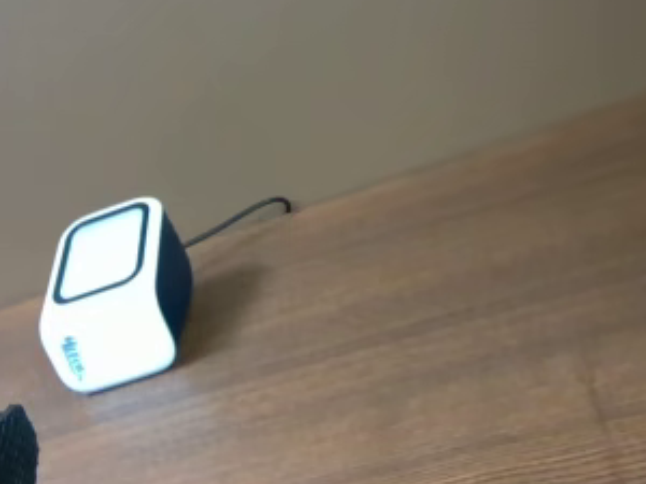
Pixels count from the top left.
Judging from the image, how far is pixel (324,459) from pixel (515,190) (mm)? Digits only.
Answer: 266
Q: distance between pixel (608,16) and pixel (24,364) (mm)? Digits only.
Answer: 561
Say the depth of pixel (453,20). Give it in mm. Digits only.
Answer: 561
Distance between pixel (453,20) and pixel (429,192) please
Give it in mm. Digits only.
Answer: 145
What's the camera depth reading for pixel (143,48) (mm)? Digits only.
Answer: 585
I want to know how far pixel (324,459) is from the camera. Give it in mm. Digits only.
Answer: 372
